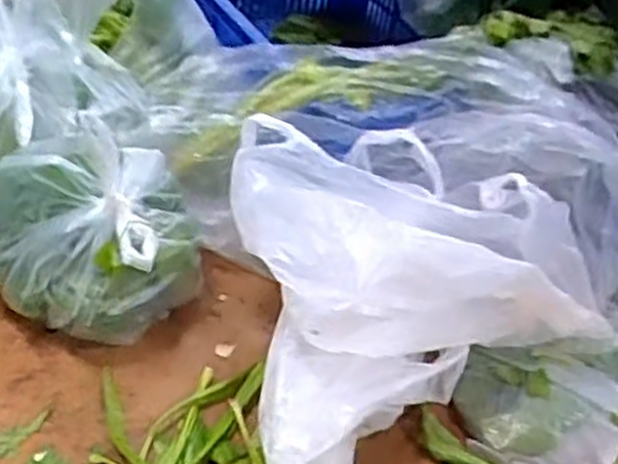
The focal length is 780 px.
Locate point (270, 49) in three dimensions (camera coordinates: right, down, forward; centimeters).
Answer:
(-4.6, -21.2, 91.8)

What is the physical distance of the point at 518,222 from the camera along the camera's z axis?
2.432 feet

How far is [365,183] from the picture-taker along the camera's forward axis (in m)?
0.77

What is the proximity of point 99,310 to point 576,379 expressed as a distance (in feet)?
1.53

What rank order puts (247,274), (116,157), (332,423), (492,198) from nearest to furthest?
(332,423), (116,157), (492,198), (247,274)

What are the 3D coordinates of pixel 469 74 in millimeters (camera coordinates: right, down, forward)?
(171, -169, 866)

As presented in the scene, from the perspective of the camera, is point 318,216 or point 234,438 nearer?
point 318,216

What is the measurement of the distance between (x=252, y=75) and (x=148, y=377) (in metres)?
0.37

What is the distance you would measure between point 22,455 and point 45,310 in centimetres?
14.7

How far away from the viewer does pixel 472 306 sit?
70.1 centimetres

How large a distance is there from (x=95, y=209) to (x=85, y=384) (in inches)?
6.65

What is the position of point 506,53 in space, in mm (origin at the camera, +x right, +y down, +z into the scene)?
(222, -201, 916)

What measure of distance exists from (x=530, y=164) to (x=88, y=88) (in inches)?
19.60

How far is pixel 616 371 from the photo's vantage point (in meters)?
0.82

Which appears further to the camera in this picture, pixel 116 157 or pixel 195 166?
pixel 195 166

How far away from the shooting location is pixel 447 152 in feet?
2.75

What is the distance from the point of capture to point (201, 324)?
0.82 m

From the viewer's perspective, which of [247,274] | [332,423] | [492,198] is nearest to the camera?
[332,423]

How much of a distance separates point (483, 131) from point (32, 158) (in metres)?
0.45

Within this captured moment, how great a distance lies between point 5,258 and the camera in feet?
2.39

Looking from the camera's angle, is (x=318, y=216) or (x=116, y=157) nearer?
(x=318, y=216)

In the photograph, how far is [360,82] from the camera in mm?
887

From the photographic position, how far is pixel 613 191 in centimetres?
78.2
